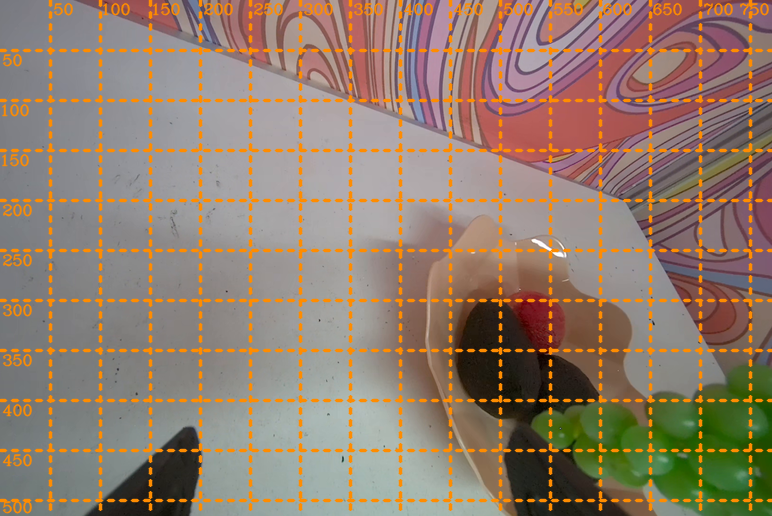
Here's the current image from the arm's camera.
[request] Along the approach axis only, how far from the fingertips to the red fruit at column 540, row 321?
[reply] 6.6 in
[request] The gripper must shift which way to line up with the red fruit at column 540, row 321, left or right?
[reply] right
